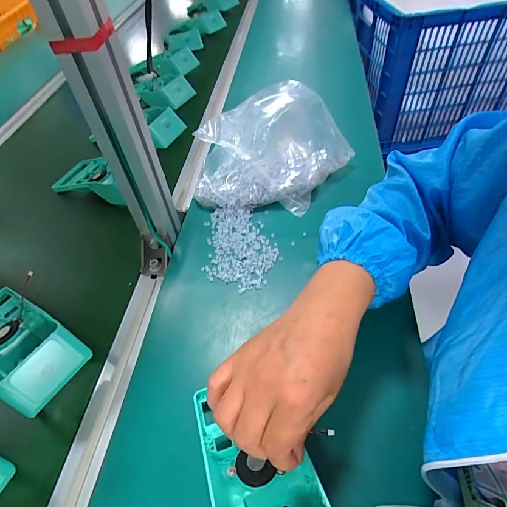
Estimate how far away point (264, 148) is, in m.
0.455
